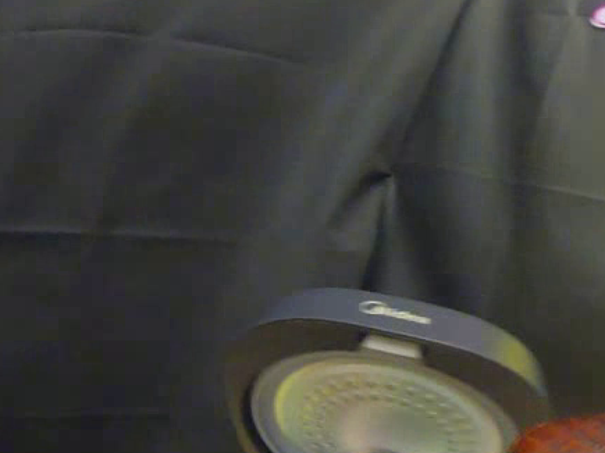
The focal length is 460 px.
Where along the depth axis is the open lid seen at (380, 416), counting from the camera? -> 29.7 centimetres
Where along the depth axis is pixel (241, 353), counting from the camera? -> 29.1 centimetres
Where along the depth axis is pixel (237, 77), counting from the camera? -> 84.9 centimetres
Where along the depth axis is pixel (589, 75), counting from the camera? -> 62.3 centimetres
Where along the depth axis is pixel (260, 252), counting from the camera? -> 89.1 centimetres
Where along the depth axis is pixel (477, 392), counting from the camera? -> 23.8 centimetres
